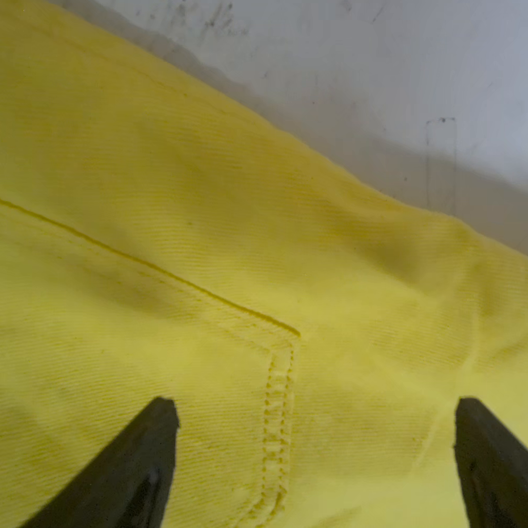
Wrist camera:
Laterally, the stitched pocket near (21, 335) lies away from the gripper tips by 9 cm to the left.
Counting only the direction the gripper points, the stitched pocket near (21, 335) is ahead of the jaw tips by 2 cm.
